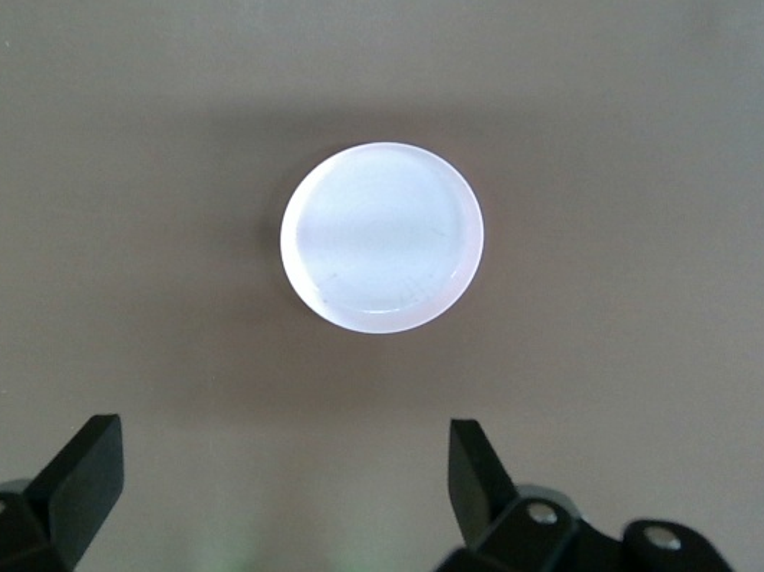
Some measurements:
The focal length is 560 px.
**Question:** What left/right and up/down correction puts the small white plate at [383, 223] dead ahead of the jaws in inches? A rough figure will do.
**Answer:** right 3; up 1

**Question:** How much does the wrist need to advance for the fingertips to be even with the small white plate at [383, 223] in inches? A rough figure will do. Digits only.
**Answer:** 14

